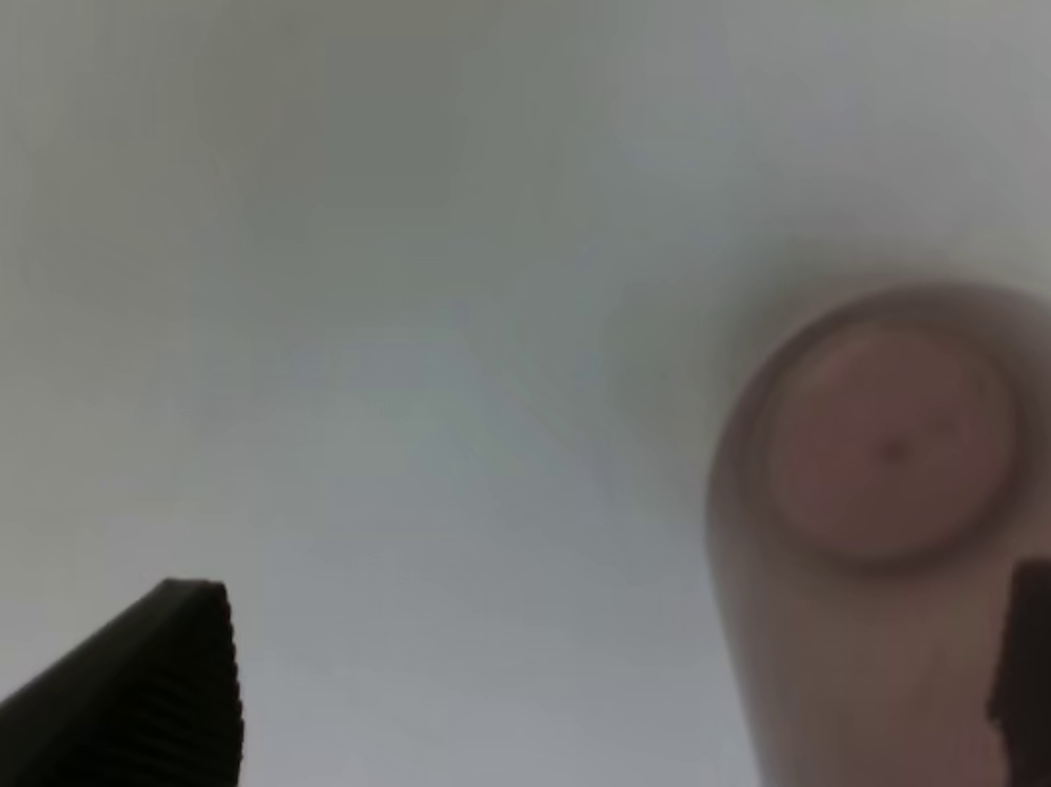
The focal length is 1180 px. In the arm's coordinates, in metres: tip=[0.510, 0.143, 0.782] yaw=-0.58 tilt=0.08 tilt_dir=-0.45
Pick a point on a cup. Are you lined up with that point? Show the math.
Cup: pixel (886, 495)
Going straight down, the gripper lands at: (579, 396)
Error right in the image ≈ 0.046 m
Error up in the image ≈ -0.018 m
Image right, in the arm's axes = (cos(yaw), sin(yaw)) = (cos(-0.58), sin(-0.58)) = (0.836, -0.548)
Image up, in the arm's axes = (-sin(yaw), cos(yaw)) = (0.548, 0.836)
Move = error right · image right + error up · image up = 0.046 · (0.836, -0.548) + (-0.018) · (0.548, 0.836) = (0.029, -0.040) m
Target = tip + move = (0.510, 0.143) + (0.029, -0.040) = (0.539, 0.103) m
Distance to move = √(0.029² + (-0.040)²) = 0.049 m
Lined up (within 0.02 m)? 0.049 ≥ 0.02, so no
